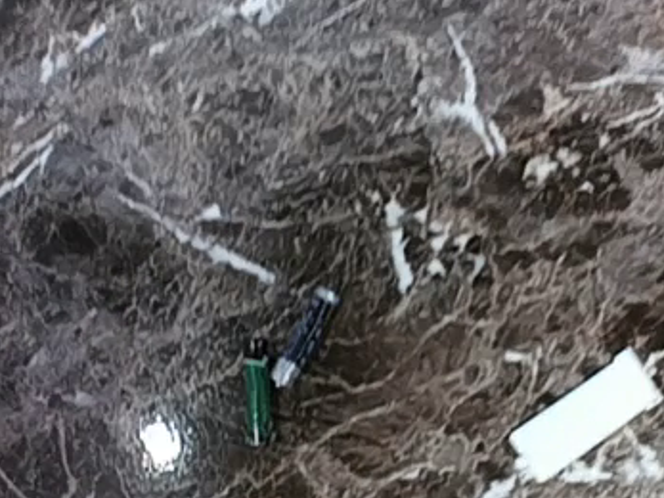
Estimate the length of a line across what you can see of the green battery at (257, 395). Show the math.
Actual size ≈ 4.2 cm
Edge pixels: (255, 339), (259, 445)
Size in pixels = sqrt((259 - 255)^2 + (445 - 339)^2) = 106 px
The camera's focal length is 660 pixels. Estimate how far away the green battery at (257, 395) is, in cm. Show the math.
Depth = focal length * actual size / size in pixels = 660 * 4.2 / 106 = 26.2 cm
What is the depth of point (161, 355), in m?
0.25
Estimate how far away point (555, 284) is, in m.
0.27
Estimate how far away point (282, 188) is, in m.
0.28
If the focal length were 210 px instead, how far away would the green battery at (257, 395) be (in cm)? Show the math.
Depth = focal length * actual size / size in pixels = 210 * 4.2 / 106 = 8.3 cm
